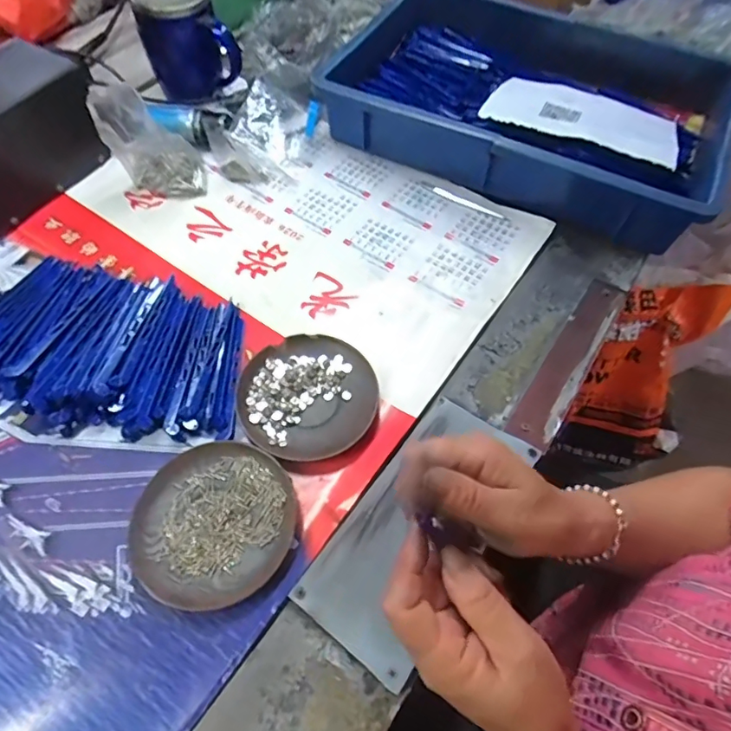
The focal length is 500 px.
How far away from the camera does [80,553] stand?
0.366 m

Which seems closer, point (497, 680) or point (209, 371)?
point (497, 680)

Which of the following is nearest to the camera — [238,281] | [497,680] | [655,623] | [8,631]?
[497,680]

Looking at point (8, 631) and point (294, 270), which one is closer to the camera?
point (8, 631)

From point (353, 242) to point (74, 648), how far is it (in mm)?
414

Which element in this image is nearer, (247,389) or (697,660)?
(697,660)

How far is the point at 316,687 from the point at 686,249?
0.862m

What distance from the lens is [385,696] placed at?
324 millimetres

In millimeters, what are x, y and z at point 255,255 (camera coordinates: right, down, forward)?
(-112, -113, 512)

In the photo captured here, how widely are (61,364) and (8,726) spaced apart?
0.246 metres

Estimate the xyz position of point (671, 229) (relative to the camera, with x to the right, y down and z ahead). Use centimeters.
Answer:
(29.8, -13.3, 48.6)

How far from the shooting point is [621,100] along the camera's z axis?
620 mm

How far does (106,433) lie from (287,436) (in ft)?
0.491

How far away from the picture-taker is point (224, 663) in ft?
1.077

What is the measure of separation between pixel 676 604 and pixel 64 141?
0.679m

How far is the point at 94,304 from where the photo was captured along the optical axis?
0.442 meters

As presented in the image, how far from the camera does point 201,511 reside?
0.373 m

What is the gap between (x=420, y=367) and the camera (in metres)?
0.448

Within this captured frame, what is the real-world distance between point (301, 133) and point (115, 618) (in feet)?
1.713

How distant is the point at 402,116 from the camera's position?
51.8 centimetres

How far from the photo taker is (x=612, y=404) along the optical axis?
91.4cm

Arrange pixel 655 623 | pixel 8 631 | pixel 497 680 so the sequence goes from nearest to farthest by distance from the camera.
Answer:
pixel 497 680 < pixel 655 623 < pixel 8 631

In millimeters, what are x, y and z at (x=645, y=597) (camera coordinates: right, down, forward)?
(182, 151, 325)
